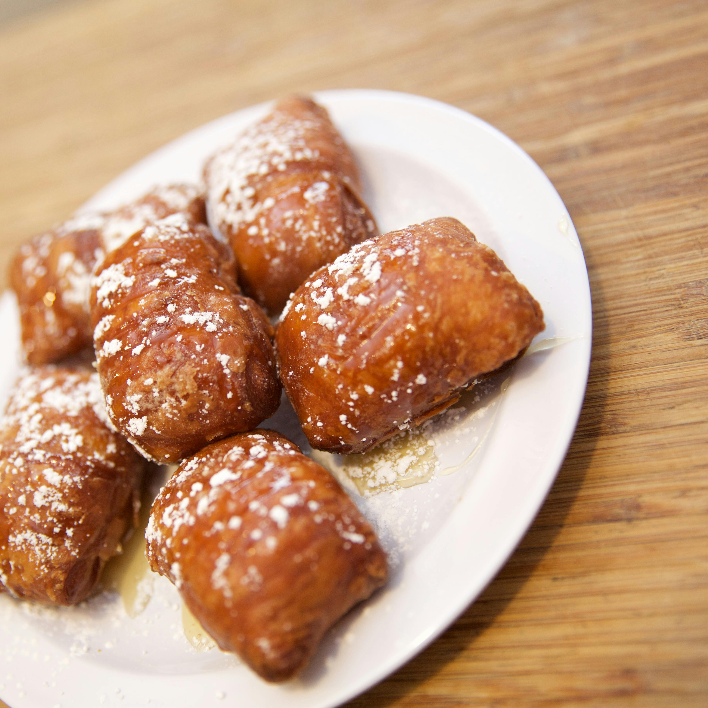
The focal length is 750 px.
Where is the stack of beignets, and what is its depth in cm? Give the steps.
Pixel: (227, 385)
Edge pixels: (14, 593), (452, 220)
Apparent size = √((452 - 14)² + (593 - 220)²) = 575 px
Real size ≈ 14.0 cm
Distance from the camera = focal length · real size / apparent size = 750 · 14.0 / 575 = 18.3 cm
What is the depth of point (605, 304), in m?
0.184
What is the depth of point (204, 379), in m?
0.177
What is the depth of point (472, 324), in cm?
16.0
